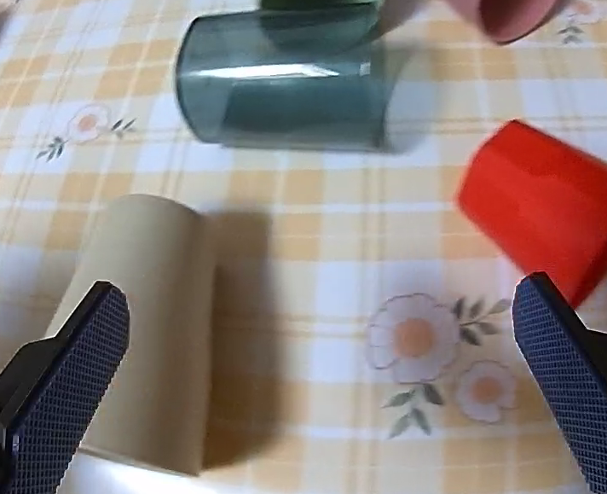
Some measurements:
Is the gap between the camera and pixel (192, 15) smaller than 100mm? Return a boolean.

false

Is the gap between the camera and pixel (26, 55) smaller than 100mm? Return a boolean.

false

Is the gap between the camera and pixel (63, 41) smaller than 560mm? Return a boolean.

true

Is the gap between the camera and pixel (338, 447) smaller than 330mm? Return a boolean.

true

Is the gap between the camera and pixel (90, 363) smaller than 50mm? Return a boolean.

false

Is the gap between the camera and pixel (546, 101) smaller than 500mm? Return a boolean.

true

